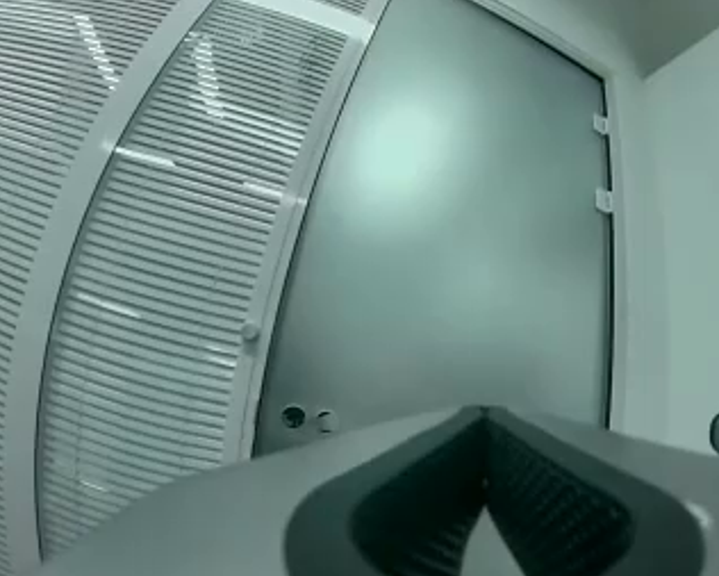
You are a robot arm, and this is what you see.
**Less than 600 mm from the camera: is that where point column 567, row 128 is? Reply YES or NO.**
NO.

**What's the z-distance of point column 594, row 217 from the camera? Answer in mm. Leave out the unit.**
839

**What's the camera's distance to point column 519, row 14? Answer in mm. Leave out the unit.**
859

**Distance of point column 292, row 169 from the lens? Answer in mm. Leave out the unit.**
722

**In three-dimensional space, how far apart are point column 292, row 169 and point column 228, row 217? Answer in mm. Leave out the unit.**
159

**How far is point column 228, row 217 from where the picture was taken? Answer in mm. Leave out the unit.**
694

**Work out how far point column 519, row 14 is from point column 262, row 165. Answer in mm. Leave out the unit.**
982

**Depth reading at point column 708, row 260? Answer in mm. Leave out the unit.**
664

